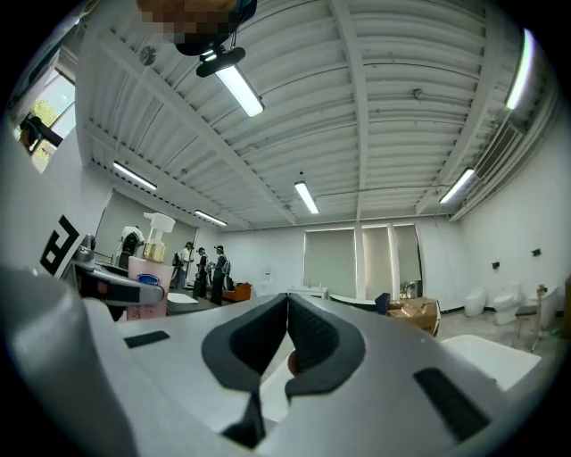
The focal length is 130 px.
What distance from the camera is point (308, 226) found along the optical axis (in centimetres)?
459.4

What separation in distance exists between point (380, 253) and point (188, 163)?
17.428ft

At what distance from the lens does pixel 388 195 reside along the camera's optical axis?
2.776 m

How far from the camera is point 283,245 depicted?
15.446 feet

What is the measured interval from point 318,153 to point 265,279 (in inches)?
157.24

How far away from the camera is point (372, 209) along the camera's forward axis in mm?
3518

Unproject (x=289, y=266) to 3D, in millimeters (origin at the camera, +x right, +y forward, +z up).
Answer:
(28, 4374, -1265)

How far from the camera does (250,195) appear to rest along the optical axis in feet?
11.021

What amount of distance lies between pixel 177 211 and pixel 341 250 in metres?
6.068

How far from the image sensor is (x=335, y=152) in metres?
1.932

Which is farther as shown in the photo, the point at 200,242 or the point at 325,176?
the point at 200,242

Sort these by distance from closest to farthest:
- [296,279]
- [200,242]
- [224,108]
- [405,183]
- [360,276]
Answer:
[224,108], [405,183], [360,276], [296,279], [200,242]

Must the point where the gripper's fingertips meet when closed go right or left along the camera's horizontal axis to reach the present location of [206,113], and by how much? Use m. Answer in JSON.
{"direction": "left", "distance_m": 1.111}

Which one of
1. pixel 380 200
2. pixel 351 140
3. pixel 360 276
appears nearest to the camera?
pixel 351 140

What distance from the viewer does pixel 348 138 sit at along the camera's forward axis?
1.662m

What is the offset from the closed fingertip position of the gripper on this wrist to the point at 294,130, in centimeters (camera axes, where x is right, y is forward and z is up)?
(9.3, 154.2, 141.2)

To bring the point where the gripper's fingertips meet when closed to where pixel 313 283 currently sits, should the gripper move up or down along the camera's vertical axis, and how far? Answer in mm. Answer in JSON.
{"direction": "down", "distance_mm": 1643}

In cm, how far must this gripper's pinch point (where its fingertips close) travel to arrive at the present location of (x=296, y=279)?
433.8

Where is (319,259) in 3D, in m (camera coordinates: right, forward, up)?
(0.978, 4.129, -0.977)

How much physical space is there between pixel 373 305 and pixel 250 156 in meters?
3.870

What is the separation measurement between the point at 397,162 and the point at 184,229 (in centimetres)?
693.7

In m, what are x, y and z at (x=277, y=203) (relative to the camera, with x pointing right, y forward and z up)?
(-0.290, 3.328, 0.627)

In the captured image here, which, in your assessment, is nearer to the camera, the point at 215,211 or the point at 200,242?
the point at 215,211

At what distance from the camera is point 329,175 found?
2470 millimetres

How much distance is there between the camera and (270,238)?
4.974 m

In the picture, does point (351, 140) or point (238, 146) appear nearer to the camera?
point (351, 140)

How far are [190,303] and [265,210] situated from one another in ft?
11.142
